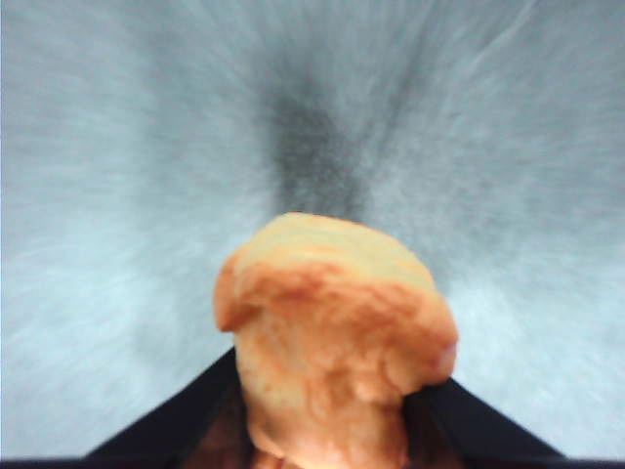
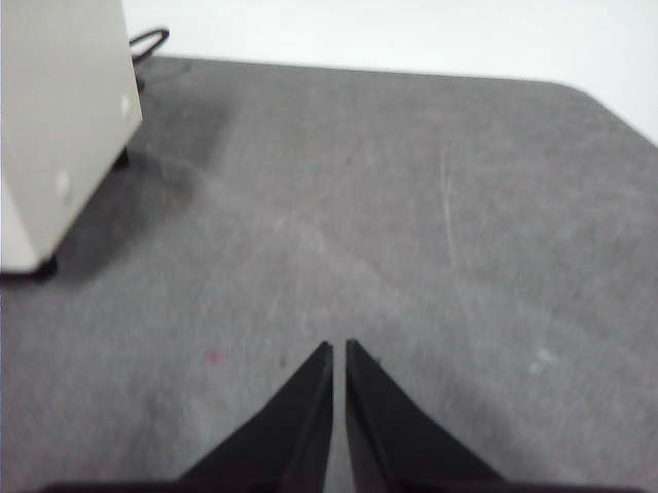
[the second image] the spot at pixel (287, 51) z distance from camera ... 65.7 cm
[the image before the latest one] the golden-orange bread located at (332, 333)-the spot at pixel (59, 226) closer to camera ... The golden-orange bread located at (332, 333)
